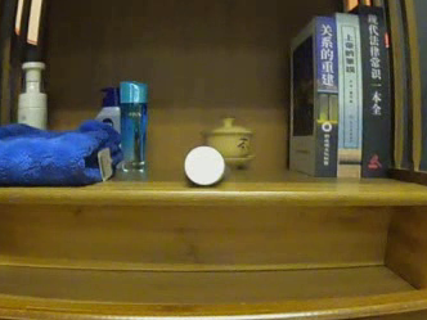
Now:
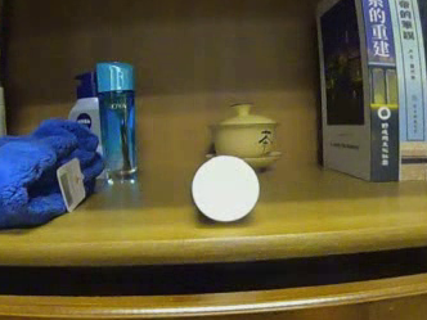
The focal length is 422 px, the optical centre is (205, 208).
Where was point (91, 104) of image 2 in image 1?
[114, 112]
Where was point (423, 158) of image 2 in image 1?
[356, 161]
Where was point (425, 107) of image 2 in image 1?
[359, 123]
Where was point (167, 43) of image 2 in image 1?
[174, 66]
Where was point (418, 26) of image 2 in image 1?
[359, 62]
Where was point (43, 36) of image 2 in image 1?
[75, 54]
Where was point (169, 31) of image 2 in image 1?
[175, 57]
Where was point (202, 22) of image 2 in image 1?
[201, 52]
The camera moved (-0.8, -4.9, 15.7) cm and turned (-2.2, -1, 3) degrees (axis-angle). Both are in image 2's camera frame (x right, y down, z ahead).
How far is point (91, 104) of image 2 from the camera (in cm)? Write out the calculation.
Match in image 1: (114, 112)
Lens distortion: too large to triangulate
Depth by eye ~ 46.0 cm
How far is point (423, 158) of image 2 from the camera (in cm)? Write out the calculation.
Match in image 1: (356, 161)
Lens distortion: too large to triangulate
Depth by eye ~ 37.7 cm
